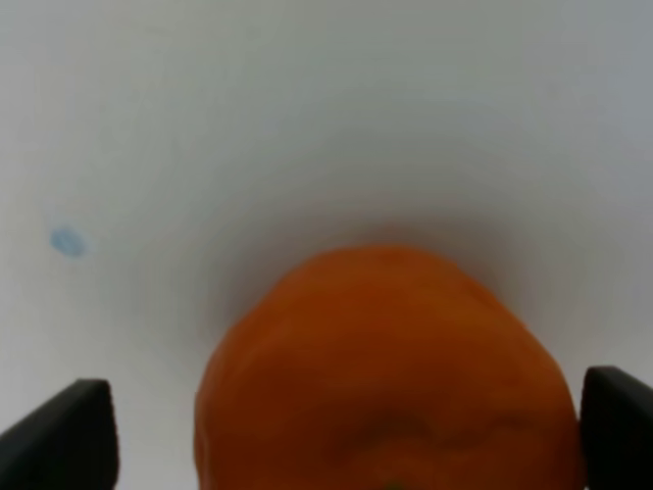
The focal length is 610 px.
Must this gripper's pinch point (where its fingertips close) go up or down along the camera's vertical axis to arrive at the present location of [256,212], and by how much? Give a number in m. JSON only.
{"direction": "up", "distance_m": 0.040}

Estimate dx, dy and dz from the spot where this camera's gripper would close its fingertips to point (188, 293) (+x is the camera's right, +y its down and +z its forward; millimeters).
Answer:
(-39, -20, 36)

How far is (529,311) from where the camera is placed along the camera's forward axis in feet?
0.53

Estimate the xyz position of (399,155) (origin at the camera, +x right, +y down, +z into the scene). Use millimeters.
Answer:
(18, -23, 150)

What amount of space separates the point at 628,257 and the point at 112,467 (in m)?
0.13

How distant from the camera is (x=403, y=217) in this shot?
154 millimetres

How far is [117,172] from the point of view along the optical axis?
148 millimetres

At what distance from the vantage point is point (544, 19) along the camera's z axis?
14.4 centimetres

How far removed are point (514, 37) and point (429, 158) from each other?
0.03m

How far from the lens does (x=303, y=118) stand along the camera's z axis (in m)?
0.15

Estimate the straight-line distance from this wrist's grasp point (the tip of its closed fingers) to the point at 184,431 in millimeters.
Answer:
65

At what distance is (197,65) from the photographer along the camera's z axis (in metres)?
0.14

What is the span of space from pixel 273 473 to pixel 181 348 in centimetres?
6.4

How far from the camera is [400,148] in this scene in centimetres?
15.0

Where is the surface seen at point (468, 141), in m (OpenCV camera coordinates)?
(0.035, -0.026, 0.150)

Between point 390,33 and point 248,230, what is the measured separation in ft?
0.19

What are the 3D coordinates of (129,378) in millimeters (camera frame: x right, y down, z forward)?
(-51, 33, 160)

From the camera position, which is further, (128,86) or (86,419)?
(128,86)

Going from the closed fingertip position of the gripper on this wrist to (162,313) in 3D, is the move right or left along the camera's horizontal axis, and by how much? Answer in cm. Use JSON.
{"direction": "left", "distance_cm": 4.6}

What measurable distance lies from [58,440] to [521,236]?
114 millimetres

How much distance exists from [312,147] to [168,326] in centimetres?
5.8

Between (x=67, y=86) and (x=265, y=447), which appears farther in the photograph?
(x=67, y=86)

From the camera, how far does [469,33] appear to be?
14.4 cm

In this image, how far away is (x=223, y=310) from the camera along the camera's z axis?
0.515 ft
